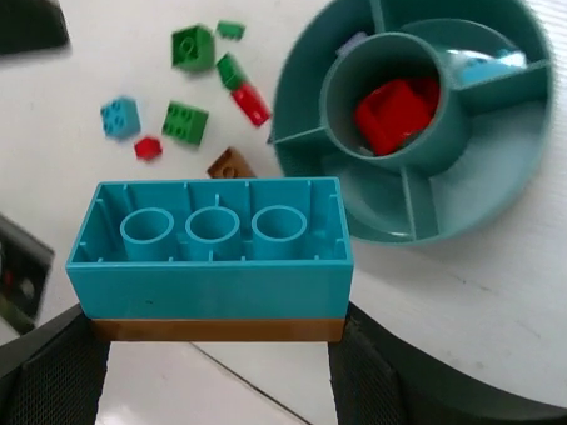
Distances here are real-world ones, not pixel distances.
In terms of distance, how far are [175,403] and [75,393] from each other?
1.223 feet

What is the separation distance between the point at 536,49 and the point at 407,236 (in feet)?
0.427

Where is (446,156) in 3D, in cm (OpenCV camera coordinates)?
(9.4, -3.2, 29.7)

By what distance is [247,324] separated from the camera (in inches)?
4.64

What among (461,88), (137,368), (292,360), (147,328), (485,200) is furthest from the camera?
(137,368)

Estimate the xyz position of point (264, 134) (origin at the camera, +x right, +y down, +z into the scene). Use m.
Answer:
(-0.016, -0.065, 0.417)

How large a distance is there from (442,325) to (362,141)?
14.7cm

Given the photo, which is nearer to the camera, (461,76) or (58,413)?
(58,413)

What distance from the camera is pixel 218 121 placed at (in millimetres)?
439

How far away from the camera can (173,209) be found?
13.0 centimetres

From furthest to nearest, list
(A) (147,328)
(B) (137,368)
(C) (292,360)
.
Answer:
(B) (137,368)
(C) (292,360)
(A) (147,328)

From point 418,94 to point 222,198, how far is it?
19.2 cm

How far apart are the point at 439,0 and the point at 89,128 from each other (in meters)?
0.369

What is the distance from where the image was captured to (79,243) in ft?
0.363

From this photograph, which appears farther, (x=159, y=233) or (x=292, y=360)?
(x=292, y=360)

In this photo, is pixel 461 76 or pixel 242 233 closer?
pixel 242 233

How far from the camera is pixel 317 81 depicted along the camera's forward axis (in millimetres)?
333

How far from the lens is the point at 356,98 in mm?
289

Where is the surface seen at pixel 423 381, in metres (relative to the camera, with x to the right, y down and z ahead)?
(0.023, 0.028, 0.081)

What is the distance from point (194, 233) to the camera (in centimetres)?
11.8

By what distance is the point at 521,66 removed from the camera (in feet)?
0.907

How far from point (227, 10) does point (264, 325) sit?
383 mm

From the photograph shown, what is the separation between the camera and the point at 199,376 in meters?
0.435
